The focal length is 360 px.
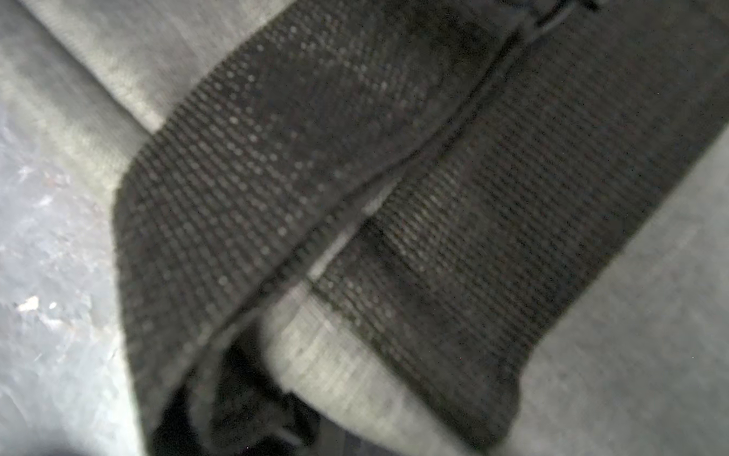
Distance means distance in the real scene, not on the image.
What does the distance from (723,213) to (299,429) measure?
0.305ft

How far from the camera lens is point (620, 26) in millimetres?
68

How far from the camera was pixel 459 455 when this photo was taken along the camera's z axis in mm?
66

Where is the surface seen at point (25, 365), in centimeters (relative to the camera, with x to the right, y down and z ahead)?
(-9.9, 3.7, 10.5)

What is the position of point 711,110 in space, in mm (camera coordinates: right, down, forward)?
(64, -20, 68)

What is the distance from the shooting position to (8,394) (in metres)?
0.104

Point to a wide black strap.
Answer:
(309, 144)

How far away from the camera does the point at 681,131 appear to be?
68 mm

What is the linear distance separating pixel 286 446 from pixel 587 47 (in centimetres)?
9.5

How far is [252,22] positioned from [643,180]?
7.9 cm

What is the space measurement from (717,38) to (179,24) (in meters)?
0.104

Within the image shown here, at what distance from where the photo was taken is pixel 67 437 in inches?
4.05

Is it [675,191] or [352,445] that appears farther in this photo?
[352,445]

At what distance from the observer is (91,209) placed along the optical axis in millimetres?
109

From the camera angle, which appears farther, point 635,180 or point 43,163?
point 43,163

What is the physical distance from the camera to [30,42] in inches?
2.52

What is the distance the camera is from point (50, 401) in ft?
0.340
